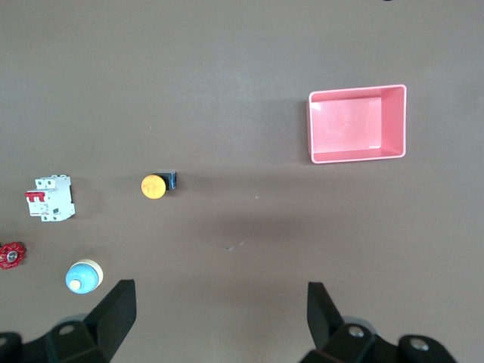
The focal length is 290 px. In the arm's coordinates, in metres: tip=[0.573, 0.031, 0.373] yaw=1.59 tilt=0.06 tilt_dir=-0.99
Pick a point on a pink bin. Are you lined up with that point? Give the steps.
Pink bin: pixel (355, 124)
Going straight down, the gripper lands at: (246, 184)
Error right in the picture ≈ 0.190 m
Error up in the picture ≈ 0.106 m
Picture right, in the arm's axes = (cos(yaw), sin(yaw)) = (cos(1.59), sin(1.59)) = (-0.019, 1.000)
Picture up, in the arm's axes = (-sin(yaw), cos(yaw)) = (-1.000, -0.019)
Move = error right * picture right + error up * picture up = 0.190 * (-0.019, 1.000) + 0.106 * (-1.000, -0.019) = (-0.110, 0.188) m
Target = tip + move = (0.573, 0.031) + (-0.110, 0.188) = (0.463, 0.219) m
Length of the move = sqrt((-0.110)^2 + 0.188^2) = 0.218 m
Lined up (within 0.02 m)? 0.218 >= 0.02, so no
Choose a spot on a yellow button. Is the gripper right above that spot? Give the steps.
Yellow button: pixel (153, 187)
Going straight down, the gripper lands at: (246, 184)
Error right in the picture ≈ -0.144 m
Error up in the picture ≈ 0.010 m
Picture right, in the arm's axes = (cos(yaw), sin(yaw)) = (cos(1.59), sin(1.59)) = (-0.019, 1.000)
Picture up, in the arm's axes = (-sin(yaw), cos(yaw)) = (-1.000, -0.019)
Move = error right * picture right + error up * picture up = -0.144 * (-0.019, 1.000) + 0.010 * (-1.000, -0.019) = (-0.007, -0.144) m
Target = tip + move = (0.573, 0.031) + (-0.007, -0.144) = (0.566, -0.113) m
Length of the move = sqrt((-0.007)^2 + (-0.144)^2) = 0.144 m
Lined up (within 0.02 m)? 0.144 >= 0.02, so no
